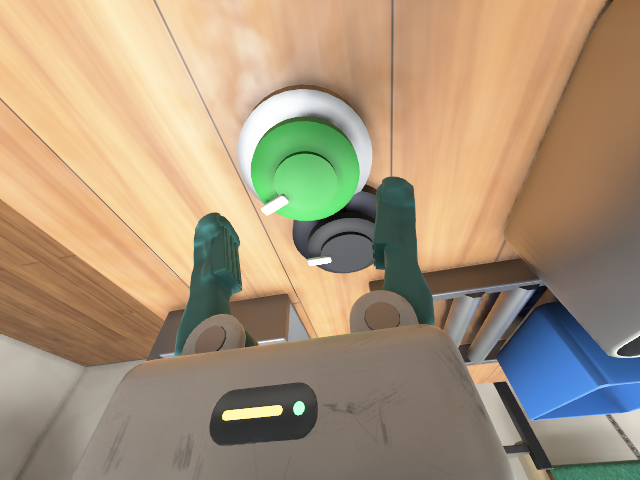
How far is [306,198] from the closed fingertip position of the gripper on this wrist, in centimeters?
5.5

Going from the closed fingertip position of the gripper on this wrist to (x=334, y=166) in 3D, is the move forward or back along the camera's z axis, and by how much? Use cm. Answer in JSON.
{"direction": "forward", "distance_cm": 4.0}

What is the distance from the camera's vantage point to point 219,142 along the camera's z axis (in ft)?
0.61

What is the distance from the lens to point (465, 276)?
292 millimetres

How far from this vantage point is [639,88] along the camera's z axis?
0.13m

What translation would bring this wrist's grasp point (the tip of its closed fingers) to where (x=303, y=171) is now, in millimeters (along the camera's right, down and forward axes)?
(-2, -32, 37)

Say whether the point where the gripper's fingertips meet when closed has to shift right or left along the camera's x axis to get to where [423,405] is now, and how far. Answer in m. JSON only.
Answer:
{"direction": "right", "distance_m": 0.025}

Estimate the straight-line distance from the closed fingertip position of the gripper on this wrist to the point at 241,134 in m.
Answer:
0.09

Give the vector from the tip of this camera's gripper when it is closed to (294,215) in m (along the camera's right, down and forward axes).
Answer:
(-0.012, -0.005, 0.067)

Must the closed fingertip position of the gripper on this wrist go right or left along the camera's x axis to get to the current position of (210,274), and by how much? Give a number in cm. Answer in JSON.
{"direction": "left", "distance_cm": 3.3}

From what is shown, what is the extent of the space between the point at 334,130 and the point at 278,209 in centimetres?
7.1

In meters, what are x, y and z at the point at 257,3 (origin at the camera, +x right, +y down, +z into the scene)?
(-0.035, -0.133, 0.133)

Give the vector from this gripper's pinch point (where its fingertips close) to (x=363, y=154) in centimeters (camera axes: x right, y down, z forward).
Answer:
(4.2, -5.0, 5.8)

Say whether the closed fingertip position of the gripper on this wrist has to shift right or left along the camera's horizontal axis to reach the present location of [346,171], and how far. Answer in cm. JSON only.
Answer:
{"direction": "right", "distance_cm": 2.7}

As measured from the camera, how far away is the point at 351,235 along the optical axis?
0.20m

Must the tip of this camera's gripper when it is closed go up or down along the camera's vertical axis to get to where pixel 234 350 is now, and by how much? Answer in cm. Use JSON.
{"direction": "down", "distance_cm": 3.9}

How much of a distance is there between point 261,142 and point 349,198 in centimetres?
7.4

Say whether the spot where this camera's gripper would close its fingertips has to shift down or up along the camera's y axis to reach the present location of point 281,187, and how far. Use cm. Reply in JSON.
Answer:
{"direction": "up", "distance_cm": 2.3}

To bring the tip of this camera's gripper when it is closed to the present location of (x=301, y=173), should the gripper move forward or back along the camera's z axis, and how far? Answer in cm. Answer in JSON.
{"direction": "forward", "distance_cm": 3.8}
